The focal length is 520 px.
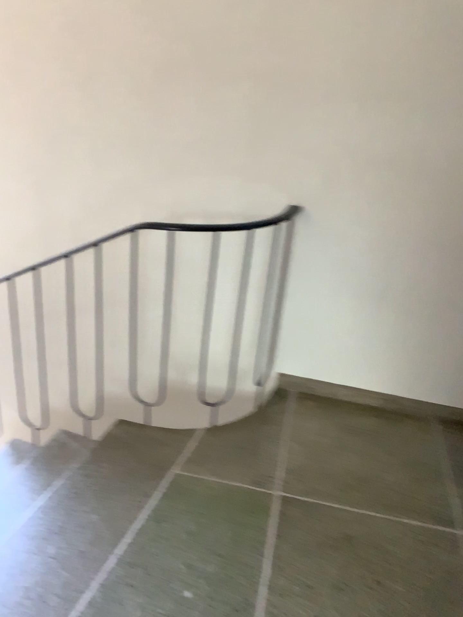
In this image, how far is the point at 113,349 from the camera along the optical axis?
8.95 feet

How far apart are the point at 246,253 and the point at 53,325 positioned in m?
1.13

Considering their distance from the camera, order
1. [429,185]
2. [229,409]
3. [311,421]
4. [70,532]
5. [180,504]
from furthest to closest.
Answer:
1. [229,409]
2. [311,421]
3. [429,185]
4. [180,504]
5. [70,532]

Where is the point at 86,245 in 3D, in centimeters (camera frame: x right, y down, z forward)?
(-57, -22, 206)

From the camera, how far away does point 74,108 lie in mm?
2229

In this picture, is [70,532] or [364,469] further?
[364,469]

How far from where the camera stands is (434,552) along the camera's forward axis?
1771mm

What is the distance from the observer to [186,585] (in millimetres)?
1581

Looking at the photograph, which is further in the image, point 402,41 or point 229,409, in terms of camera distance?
point 229,409

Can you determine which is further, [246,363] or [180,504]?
[246,363]

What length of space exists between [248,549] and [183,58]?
1841 mm

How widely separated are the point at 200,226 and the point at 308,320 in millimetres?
759

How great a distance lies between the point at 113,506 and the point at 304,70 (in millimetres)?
1765

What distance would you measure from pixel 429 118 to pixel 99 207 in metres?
1.46

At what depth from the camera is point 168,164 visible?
7.37 ft

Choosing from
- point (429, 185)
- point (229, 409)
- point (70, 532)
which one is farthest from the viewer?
point (229, 409)

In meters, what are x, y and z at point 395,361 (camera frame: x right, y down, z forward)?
(0.77, 0.28, 2.41)

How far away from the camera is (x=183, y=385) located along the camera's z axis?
8.93 feet

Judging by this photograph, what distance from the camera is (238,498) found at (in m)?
1.93

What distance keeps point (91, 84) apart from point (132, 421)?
1512mm

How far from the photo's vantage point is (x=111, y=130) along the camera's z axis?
2.23 metres

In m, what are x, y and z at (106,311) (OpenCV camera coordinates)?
(-0.63, 0.05, 2.60)

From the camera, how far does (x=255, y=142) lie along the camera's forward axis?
6.98 feet
